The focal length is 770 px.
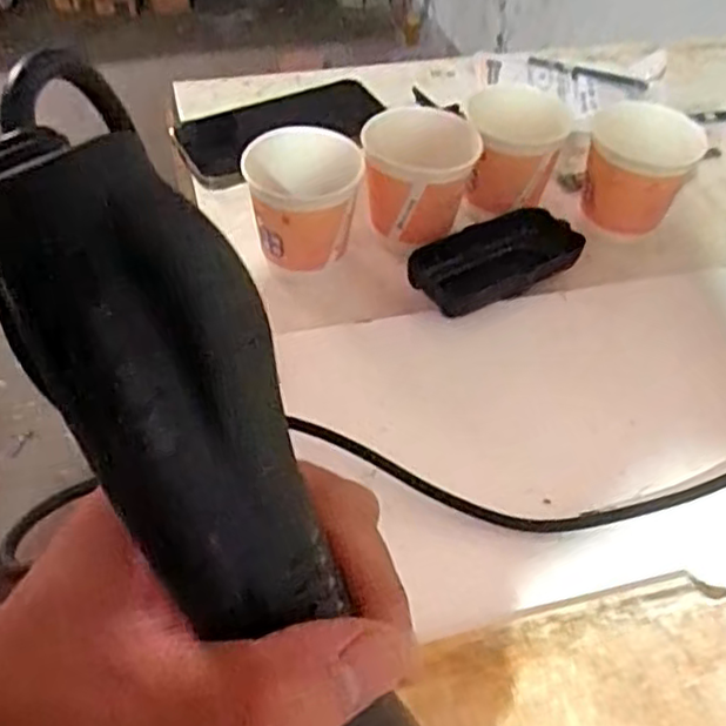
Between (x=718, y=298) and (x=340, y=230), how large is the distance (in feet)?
0.776

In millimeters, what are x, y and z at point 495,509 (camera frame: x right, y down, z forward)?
(62, 69, 360)

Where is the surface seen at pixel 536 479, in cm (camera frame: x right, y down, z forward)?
(8.5, 5.7, 37.6)

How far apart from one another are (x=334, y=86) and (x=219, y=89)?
9.1 centimetres

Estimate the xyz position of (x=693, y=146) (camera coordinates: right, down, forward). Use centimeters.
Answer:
(20.0, -13.1, 46.4)

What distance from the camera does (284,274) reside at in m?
0.466

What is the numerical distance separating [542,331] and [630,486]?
105mm

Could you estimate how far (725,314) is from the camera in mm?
464

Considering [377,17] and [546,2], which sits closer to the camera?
[546,2]

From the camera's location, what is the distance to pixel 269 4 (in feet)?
6.977

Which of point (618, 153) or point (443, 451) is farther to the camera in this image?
point (618, 153)

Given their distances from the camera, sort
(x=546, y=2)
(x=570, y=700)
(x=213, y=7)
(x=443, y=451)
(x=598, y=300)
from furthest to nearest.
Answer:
(x=213, y=7)
(x=546, y=2)
(x=598, y=300)
(x=443, y=451)
(x=570, y=700)

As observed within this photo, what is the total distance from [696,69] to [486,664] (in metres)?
0.596

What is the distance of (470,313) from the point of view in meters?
0.447

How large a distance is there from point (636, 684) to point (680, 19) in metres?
1.009

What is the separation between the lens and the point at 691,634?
0.323 m

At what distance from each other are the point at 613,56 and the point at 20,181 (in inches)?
26.00

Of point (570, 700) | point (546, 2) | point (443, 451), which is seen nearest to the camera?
point (570, 700)

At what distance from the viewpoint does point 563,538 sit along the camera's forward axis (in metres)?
0.358

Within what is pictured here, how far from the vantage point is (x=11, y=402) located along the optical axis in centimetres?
119.4

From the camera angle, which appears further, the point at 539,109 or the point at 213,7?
the point at 213,7

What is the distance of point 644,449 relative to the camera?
0.395 m

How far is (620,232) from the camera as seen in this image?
505 mm
